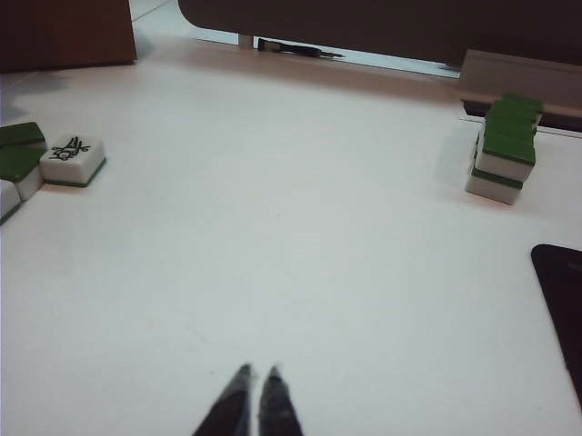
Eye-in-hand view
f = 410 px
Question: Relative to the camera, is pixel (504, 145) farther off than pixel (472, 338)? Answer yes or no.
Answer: yes

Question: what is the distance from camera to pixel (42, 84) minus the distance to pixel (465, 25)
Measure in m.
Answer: -0.104 meters

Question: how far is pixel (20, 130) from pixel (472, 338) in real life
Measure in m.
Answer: 0.378 meters

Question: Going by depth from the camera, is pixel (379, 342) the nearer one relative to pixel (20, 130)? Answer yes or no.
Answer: yes

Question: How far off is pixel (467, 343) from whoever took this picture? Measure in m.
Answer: 0.249 meters

